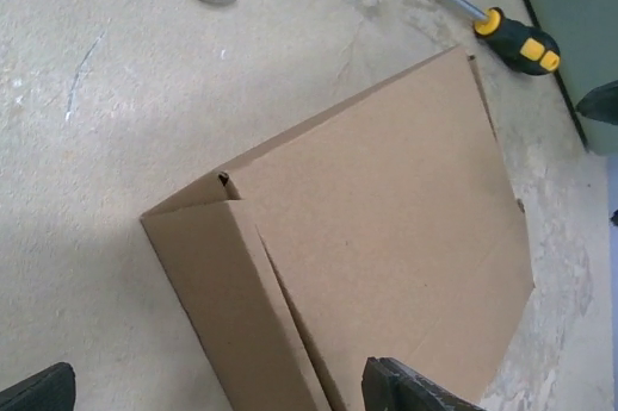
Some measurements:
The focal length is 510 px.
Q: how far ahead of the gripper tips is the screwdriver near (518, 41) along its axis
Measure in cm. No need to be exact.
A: 30 centimetres.
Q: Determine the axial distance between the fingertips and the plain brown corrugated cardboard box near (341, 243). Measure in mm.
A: 45 millimetres.
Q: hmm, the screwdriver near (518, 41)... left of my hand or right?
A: Right.
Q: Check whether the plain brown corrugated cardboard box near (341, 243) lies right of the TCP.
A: Yes.
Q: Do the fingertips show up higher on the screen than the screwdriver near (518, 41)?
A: No.
